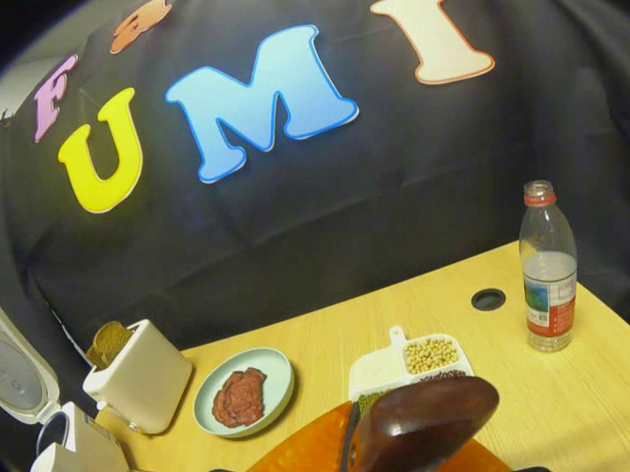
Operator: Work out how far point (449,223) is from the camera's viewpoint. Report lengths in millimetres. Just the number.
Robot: 541
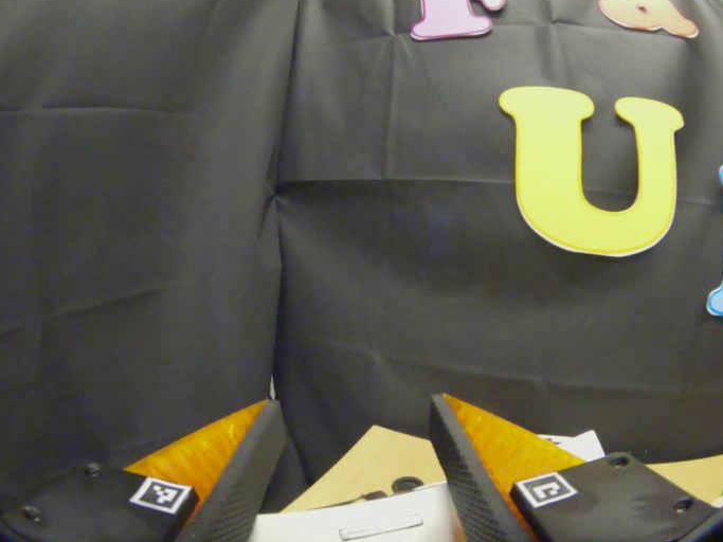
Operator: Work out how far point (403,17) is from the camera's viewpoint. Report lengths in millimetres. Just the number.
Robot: 571
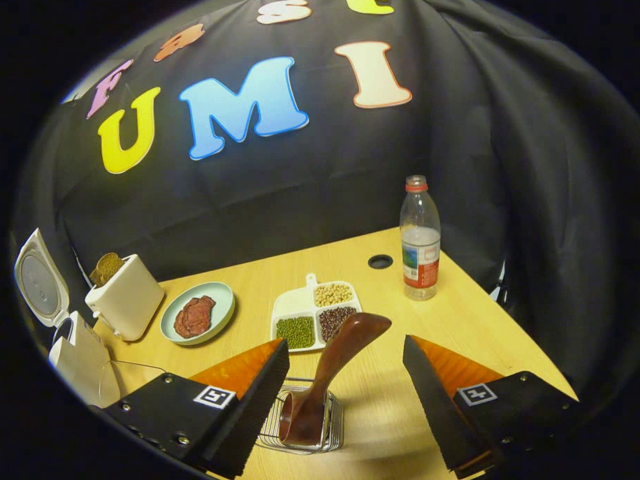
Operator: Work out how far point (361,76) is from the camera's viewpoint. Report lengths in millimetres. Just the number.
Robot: 442
